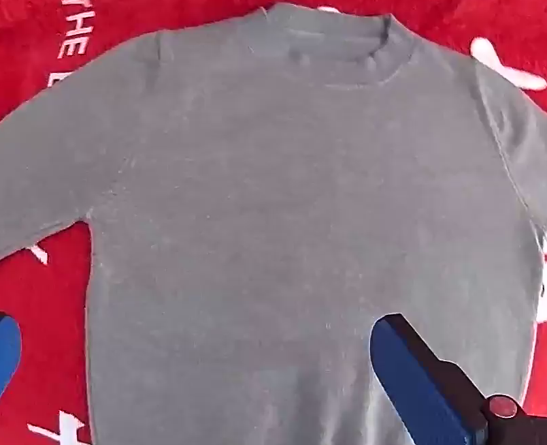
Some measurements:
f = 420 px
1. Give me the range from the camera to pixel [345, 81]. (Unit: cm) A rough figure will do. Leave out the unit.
37
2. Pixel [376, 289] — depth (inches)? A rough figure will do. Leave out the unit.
13
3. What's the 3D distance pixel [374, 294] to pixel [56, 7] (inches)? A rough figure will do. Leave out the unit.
16
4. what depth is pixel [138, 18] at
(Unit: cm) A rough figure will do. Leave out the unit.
37
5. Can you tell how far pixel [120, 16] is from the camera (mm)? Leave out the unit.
368
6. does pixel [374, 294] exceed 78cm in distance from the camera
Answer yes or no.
no
